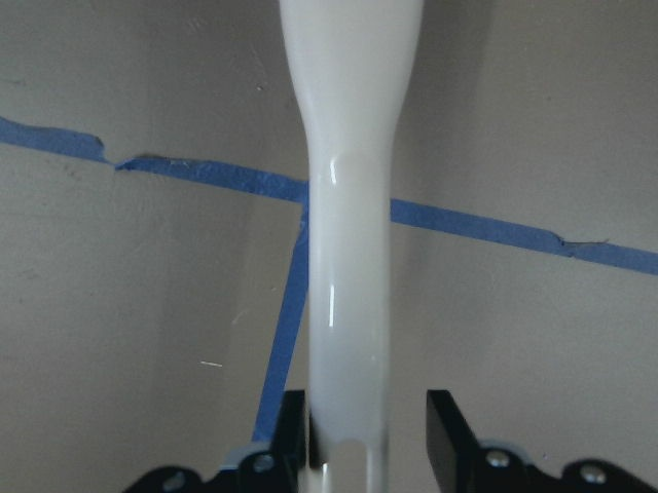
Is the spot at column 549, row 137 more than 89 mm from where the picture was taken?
yes

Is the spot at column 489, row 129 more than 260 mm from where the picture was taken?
no

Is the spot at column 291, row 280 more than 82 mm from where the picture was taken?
yes

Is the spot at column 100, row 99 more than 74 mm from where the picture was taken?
yes

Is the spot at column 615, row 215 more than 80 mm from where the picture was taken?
yes

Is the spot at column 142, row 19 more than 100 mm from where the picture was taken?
yes

